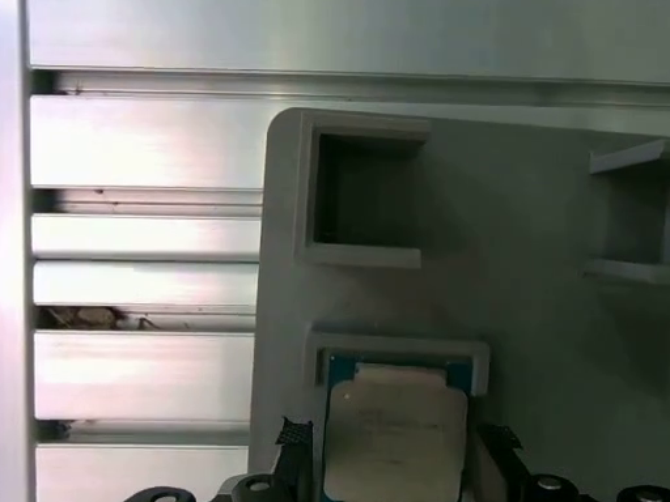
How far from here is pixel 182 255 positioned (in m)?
0.180

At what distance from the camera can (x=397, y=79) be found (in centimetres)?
17.4

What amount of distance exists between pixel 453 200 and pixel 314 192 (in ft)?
0.182

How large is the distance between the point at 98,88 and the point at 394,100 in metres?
0.101

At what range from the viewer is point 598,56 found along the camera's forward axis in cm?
17.1

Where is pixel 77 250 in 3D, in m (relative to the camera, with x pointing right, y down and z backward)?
(-0.088, 0.000, -0.181)

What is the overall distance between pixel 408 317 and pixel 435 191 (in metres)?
0.042

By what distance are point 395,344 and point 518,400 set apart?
5.0cm

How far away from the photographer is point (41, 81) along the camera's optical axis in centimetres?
18.0

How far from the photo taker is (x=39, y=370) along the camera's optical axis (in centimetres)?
18.2

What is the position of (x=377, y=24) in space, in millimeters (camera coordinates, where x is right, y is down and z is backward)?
(14, -76, -172)

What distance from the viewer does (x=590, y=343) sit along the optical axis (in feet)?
0.562

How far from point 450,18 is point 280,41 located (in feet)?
0.190

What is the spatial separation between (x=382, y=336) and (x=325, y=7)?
0.367ft

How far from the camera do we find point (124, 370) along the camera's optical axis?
0.597 ft

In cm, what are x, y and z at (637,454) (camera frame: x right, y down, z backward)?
(10.5, 7.1, -17.4)

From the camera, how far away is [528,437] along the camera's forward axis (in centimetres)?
17.4

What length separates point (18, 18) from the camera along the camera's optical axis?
0.175m
